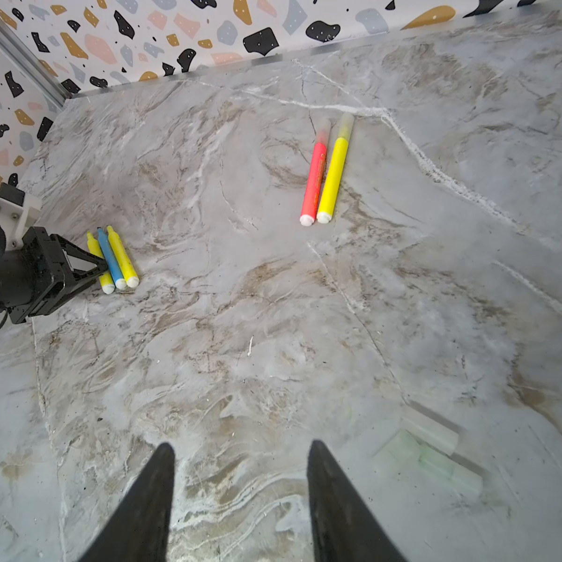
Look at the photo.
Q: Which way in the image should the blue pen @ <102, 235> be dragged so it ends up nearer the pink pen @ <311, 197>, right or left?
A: right
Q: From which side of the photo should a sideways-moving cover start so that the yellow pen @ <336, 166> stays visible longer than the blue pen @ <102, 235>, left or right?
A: left
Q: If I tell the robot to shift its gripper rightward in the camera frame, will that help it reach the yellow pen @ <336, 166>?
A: yes
